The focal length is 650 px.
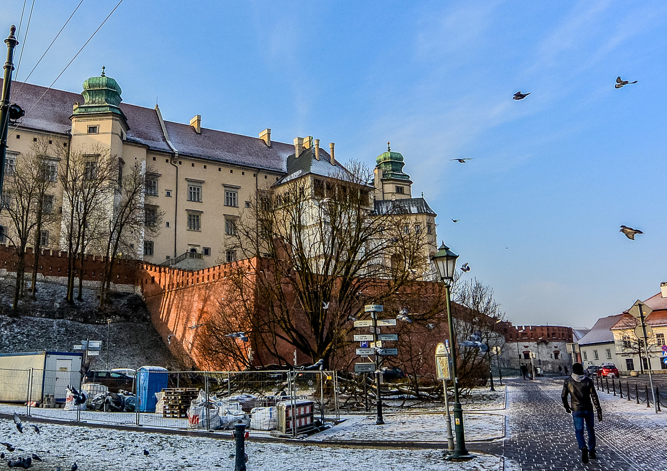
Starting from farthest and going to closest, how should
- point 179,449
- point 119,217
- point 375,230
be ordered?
point 119,217, point 375,230, point 179,449

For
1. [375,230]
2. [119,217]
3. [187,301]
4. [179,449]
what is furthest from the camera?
[119,217]

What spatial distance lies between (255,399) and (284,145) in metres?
53.0

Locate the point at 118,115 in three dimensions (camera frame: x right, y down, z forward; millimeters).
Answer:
(-17912, -9988, 52671)

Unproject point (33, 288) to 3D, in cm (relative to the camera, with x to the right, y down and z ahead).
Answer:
(-2035, 359, 4321)

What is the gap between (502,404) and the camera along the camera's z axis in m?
26.1

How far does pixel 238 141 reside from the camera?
66794mm

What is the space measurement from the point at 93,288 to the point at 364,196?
26.4 metres

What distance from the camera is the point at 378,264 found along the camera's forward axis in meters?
30.7

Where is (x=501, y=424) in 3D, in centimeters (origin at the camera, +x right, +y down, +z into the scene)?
(434, 488, 1792)

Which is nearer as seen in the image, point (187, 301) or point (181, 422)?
point (181, 422)

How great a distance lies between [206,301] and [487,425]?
953 inches

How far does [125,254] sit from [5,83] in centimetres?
4263

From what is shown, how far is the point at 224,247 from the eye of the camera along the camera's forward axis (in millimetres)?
58808

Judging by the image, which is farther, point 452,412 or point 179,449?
point 452,412

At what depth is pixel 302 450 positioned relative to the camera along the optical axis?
43.6 ft

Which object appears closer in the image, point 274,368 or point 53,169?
point 274,368

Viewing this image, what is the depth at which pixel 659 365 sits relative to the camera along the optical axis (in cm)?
7813

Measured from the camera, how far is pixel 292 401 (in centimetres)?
1705

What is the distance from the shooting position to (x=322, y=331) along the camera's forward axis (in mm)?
27651

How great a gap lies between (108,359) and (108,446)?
90.9 feet

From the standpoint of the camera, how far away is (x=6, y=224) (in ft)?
155

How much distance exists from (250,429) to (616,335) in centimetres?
7457
